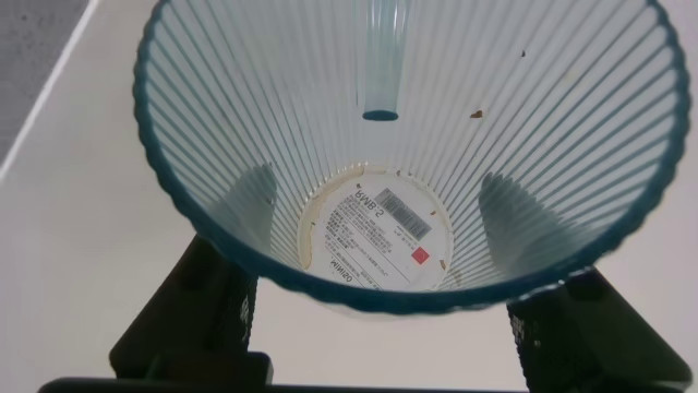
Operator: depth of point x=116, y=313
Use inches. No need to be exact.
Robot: 12 in
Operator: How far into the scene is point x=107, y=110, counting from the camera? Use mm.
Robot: 297 mm
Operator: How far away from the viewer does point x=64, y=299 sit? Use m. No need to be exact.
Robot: 0.32 m
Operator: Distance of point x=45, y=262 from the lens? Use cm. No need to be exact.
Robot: 32 cm
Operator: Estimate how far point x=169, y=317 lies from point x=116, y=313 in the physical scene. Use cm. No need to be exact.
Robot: 31 cm
